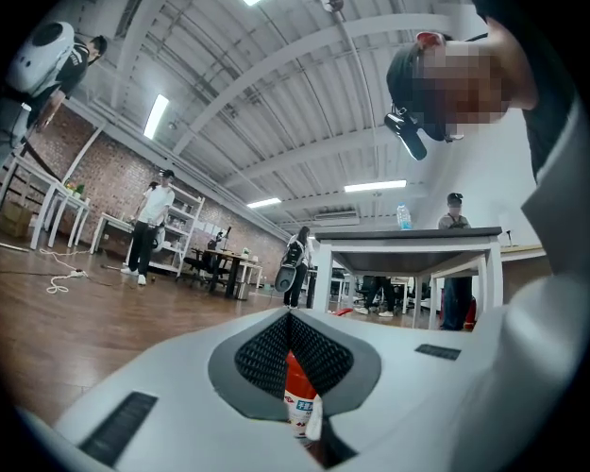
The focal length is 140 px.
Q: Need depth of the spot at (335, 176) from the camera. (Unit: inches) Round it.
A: The spot at (335, 176) sits about 125 inches away.
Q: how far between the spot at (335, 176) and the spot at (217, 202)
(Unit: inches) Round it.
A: roughly 136 inches
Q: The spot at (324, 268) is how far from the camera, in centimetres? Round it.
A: Somewhere near 56 centimetres.
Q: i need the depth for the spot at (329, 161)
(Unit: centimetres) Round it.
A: Estimated at 280 centimetres.
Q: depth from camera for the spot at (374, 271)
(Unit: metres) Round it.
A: Around 1.29 metres.
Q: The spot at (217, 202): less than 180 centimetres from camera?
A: No
